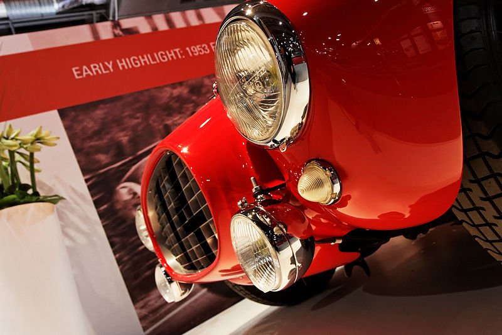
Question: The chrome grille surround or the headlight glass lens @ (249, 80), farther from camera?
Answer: chrome grille surround

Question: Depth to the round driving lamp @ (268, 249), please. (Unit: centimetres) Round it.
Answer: 86

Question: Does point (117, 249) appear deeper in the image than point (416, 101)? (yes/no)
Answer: Yes.

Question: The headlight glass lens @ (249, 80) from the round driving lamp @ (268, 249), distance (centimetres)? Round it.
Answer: 24

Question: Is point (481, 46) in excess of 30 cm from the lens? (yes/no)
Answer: Yes.

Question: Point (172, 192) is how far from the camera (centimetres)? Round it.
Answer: 115

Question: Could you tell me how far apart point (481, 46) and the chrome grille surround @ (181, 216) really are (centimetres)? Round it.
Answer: 62

